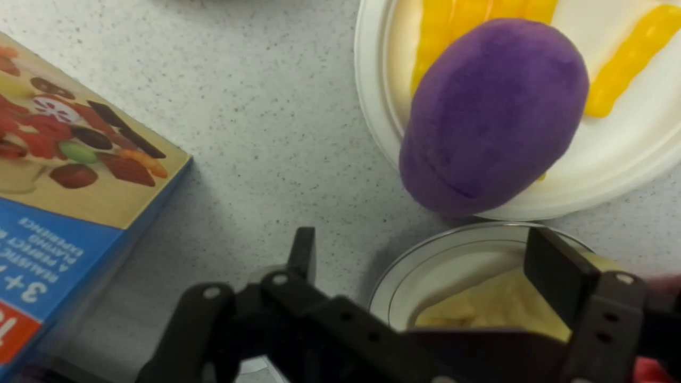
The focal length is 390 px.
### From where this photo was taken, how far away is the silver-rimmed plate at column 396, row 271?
Its depth is about 24.4 cm.

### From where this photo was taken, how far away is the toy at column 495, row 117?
Its depth is about 12.7 cm.

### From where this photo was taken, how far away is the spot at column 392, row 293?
Its depth is about 25.3 cm.

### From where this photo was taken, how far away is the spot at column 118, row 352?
Its depth is about 32.0 cm.

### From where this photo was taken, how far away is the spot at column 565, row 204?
Its depth is about 20.6 cm.

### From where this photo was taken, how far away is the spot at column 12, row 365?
Its depth is about 10.8 cm.

